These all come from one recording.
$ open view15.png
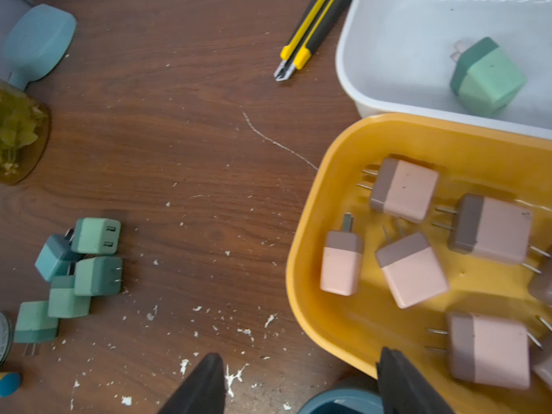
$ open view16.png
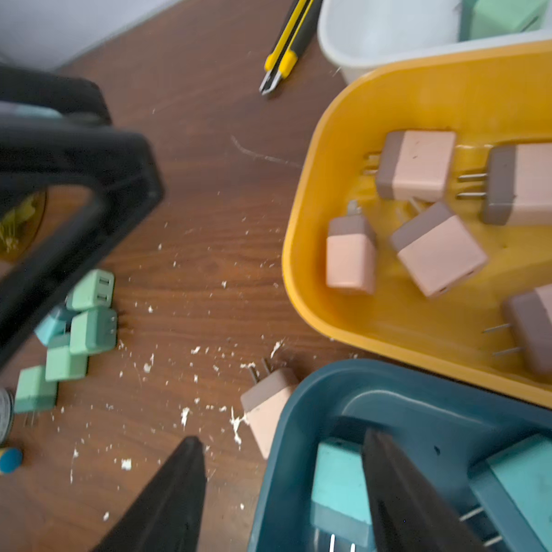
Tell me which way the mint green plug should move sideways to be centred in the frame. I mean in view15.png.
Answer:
left
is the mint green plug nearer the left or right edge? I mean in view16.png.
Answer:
left
